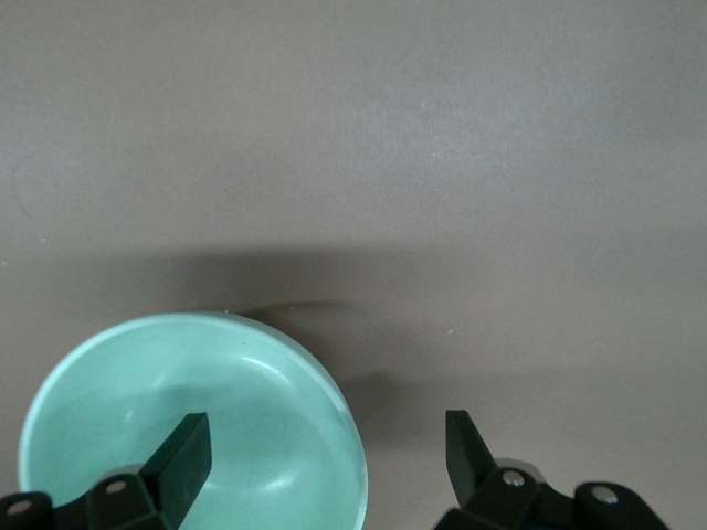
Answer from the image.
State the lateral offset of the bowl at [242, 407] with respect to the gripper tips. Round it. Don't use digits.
Left by four centimetres.
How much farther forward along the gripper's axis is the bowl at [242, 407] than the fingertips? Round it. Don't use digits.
Four centimetres.
